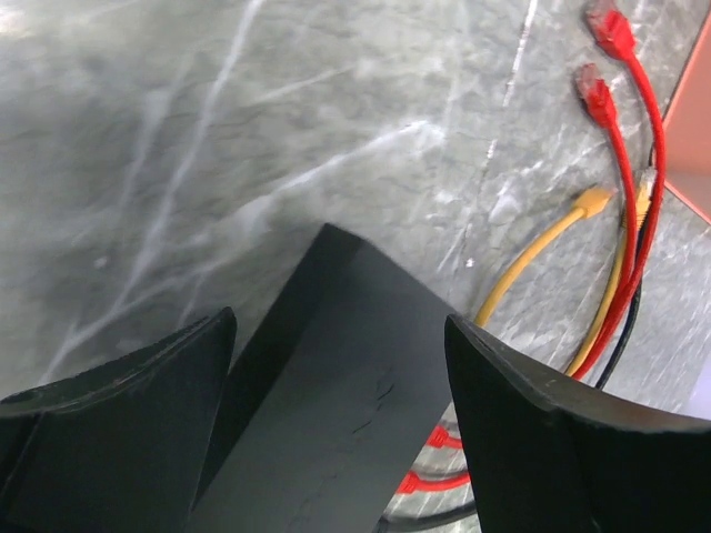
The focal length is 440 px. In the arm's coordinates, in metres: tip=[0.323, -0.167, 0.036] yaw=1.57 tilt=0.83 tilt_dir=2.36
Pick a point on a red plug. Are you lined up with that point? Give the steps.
Red plug: at (611, 27)
Spot straight below the gripper: (336, 320)
Error right in the picture ≈ 0.171 m
Error up in the picture ≈ 0.110 m
Picture right, in the arm's axes = (cos(yaw), sin(yaw)) = (cos(1.57), sin(1.57)) = (0.001, 1.000)
Picture up, in the arm's axes = (-sin(yaw), cos(yaw)) = (-1.000, 0.001)
Move = error right × picture right + error up × picture up = 0.171 × (0.001, 1.000) + 0.110 × (-1.000, 0.001) = (-0.110, 0.171) m
Goal = tip + move = (0.323, -0.167) + (-0.110, 0.171) = (0.213, 0.004) m
Distance to move = √((-0.110)² + 0.171²) = 0.203 m
Lined up (within 0.02 m)? 0.203 ≥ 0.02, so no
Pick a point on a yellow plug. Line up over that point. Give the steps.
Yellow plug: at (593, 200)
Spot straight below the gripper: (336, 320)
Error right in the picture ≈ 0.188 m
Error up in the picture ≈ 0.022 m
Picture right, in the arm's axes = (cos(yaw), sin(yaw)) = (cos(1.57), sin(1.57)) = (0.001, 1.000)
Picture up, in the arm's axes = (-sin(yaw), cos(yaw)) = (-1.000, 0.001)
Move = error right × picture right + error up × picture up = 0.188 × (0.001, 1.000) + 0.022 × (-1.000, 0.001) = (-0.022, 0.188) m
Goal = tip + move = (0.323, -0.167) + (-0.022, 0.188) = (0.301, 0.021) m
Distance to move = √((-0.022)² + 0.188²) = 0.189 m
Lined up to begin with (within 0.02 m)? 0.189 ≥ 0.02, so no
